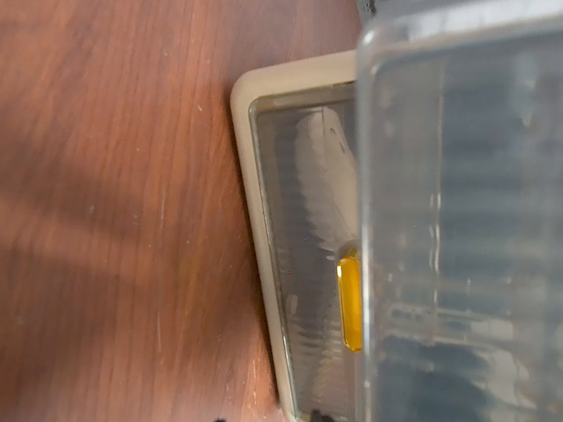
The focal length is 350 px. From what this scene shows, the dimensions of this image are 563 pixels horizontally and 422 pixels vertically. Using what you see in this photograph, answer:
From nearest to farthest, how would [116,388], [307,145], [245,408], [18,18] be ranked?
1. [18,18]
2. [116,388]
3. [307,145]
4. [245,408]

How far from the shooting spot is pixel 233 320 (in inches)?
6.96

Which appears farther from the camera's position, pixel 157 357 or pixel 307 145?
pixel 307 145

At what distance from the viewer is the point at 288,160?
0.163 meters

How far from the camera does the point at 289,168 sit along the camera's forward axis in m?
0.164

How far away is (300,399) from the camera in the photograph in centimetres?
21.7

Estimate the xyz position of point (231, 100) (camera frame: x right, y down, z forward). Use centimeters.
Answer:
(-2.4, -4.8, 16.8)

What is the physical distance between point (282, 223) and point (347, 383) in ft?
0.316

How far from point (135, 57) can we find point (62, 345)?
88 millimetres

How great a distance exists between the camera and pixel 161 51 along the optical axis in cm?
13.3

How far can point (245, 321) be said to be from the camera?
190 mm

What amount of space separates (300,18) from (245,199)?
0.153 m

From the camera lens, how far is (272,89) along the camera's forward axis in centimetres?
15.7

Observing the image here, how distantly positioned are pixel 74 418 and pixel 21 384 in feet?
0.067

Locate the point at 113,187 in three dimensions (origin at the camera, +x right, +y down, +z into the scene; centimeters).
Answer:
(-5.4, -0.7, 11.2)

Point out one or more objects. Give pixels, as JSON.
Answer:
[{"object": "clear plastic drawer", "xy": [543, 257]}]

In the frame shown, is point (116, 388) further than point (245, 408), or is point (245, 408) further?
point (245, 408)

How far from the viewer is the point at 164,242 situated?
0.436 ft
